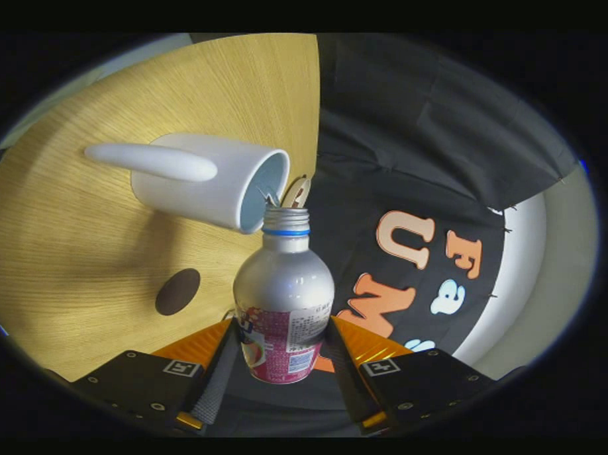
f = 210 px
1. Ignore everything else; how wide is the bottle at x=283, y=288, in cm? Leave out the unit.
5.8
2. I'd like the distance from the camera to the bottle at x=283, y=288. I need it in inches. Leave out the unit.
4.2
